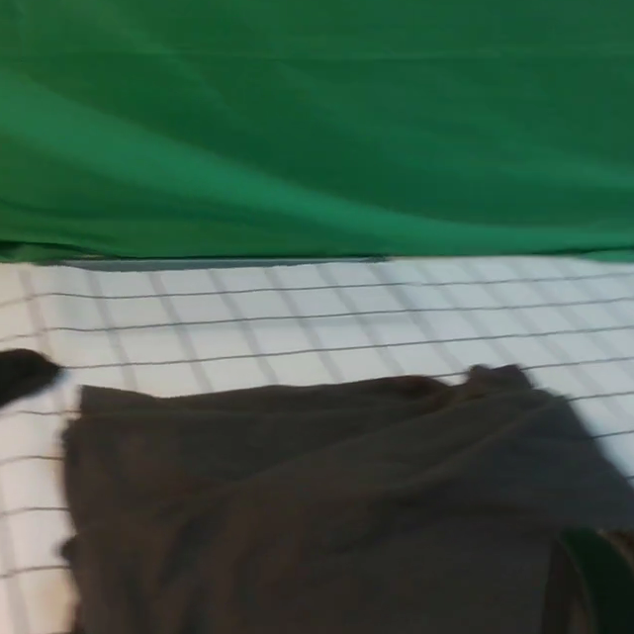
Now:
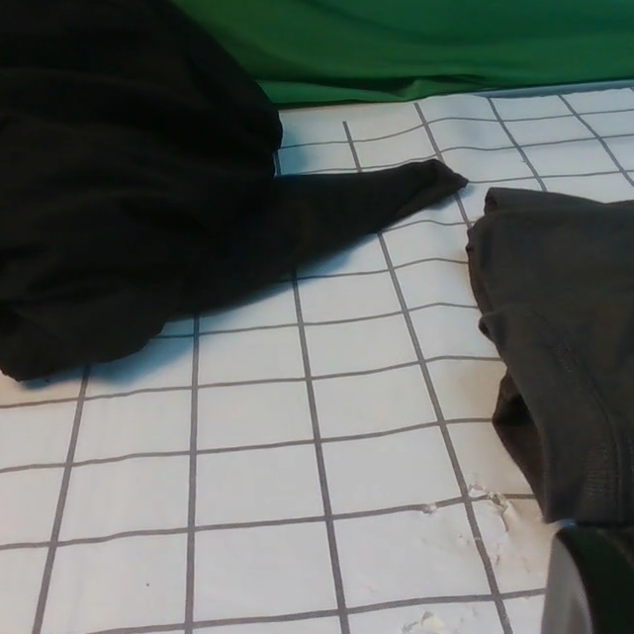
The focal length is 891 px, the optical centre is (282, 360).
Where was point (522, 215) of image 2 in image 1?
[106, 419]
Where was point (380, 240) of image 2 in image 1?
out of view
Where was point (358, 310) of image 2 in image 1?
out of view
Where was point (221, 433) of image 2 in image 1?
out of view
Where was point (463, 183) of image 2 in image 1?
[59, 370]
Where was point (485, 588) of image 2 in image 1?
out of view
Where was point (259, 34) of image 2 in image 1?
out of view
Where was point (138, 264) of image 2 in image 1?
out of view
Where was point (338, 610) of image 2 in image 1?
out of view
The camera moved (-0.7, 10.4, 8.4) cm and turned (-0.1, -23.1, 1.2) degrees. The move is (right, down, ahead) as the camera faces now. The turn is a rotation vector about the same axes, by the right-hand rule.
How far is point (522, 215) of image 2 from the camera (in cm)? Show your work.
Same point in image 1: (106, 419)
Lens distortion: small
Without the rotation = (106, 419) rotated by (0.1, 23.1, -1.2) degrees = (471, 417)
Disparity in y = 417 − 215 = 202 px
Pixels from centre = 417 − 360 = 57 px
Depth = (focal length × move down − pixels from centre × move ahead) / disparity = (891 × 10.4 − 57 × 8.4) / 202 = (9266.4 − 478.8) / 202 = 8787.6 / 202 = 43.5 cm
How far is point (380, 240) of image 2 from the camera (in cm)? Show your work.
Same point in image 1: out of view, so can't triangulate
Estimated depth ≈ 45.8 cm
